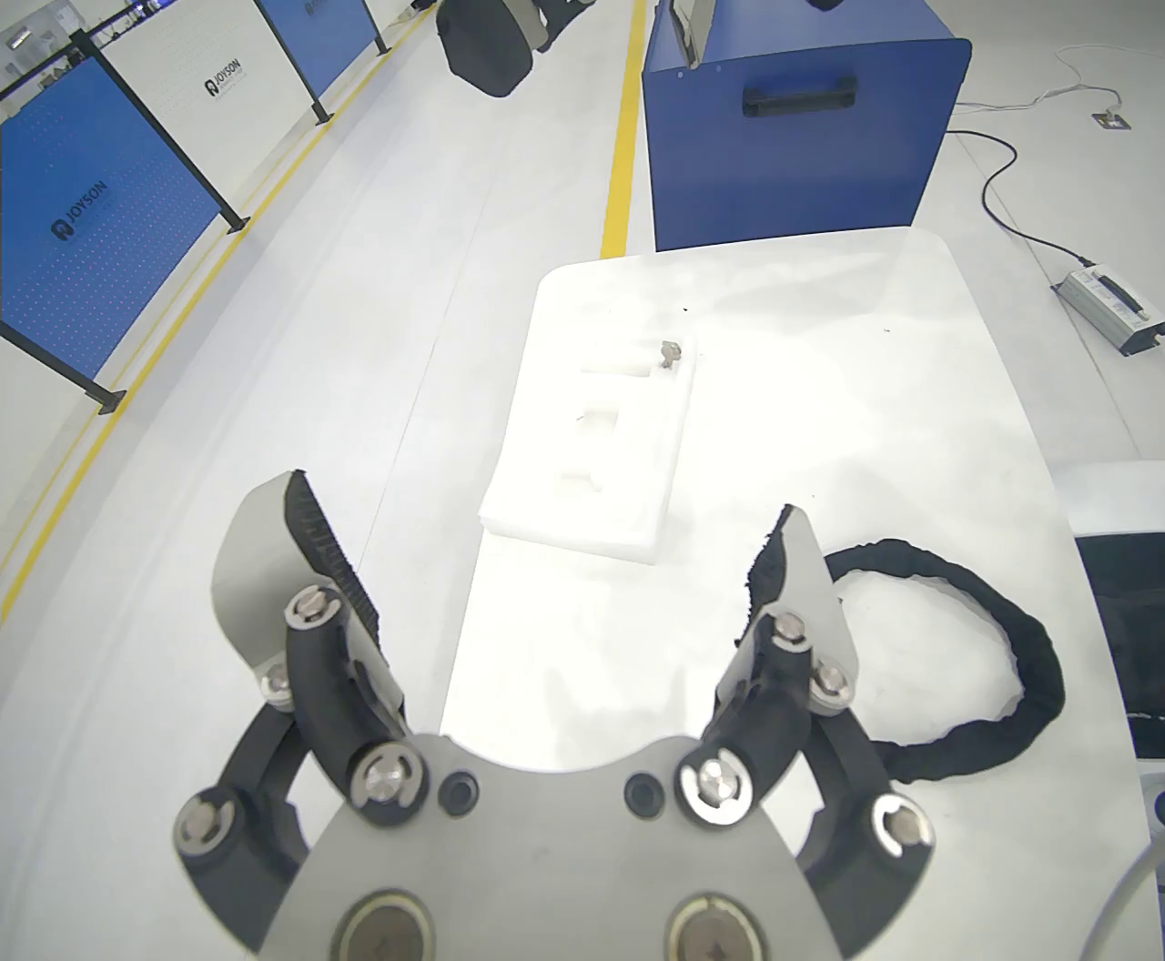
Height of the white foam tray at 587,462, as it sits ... 4.0 cm
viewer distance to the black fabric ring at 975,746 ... 30.9 cm
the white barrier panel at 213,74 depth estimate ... 258.3 cm
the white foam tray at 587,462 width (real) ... 20.9 cm
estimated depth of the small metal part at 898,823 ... 6.0 cm
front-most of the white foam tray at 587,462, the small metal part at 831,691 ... the small metal part
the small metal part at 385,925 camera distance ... 4.7 cm
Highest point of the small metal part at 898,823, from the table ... 36.6 cm
